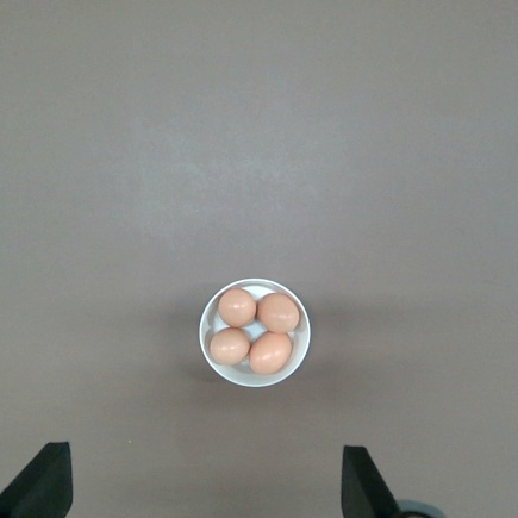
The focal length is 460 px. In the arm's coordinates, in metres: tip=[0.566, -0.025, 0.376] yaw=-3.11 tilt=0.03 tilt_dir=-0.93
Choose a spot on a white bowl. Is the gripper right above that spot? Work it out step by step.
White bowl: pixel (239, 374)
Spot straight below the gripper: (233, 316)
Gap right in the picture: about 0.006 m
Gap up in the picture: about -0.067 m
Picture right, in the arm's axes = (cos(yaw), sin(yaw)) = (cos(-3.11), sin(-3.11)) = (-1.000, -0.032)
Picture up, in the arm's axes = (-sin(yaw), cos(yaw)) = (0.032, -1.000)
Move = gap right * picture right + gap up * picture up = 0.006 * (-1.000, -0.032) + (-0.067) * (0.032, -1.000) = (-0.008, 0.067) m
New position = tip + move = (0.566, -0.025) + (-0.008, 0.067) = (0.558, 0.042) m
Length of the move = sqrt((-0.008)^2 + 0.067^2) = 0.067 m
Lined up (within 0.02 m)? 0.067 >= 0.02, so no
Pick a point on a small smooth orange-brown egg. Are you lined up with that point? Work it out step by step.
Small smooth orange-brown egg: pixel (270, 350)
Spot straight below the gripper: (233, 316)
Gap right in the picture: about 0.040 m
Gap up in the picture: about -0.039 m
Picture right, in the arm's axes = (cos(yaw), sin(yaw)) = (cos(-3.11), sin(-3.11)) = (-1.000, -0.032)
Picture up, in the arm's axes = (-sin(yaw), cos(yaw)) = (0.032, -1.000)
Move = gap right * picture right + gap up * picture up = 0.040 * (-1.000, -0.032) + (-0.039) * (0.032, -1.000) = (-0.041, 0.038) m
New position = tip + move = (0.566, -0.025) + (-0.041, 0.038) = (0.525, 0.013) m
Length of the move = sqrt((-0.041)^2 + 0.038^2) = 0.056 m
Lined up (within 0.02 m)? 0.056 >= 0.02, so no
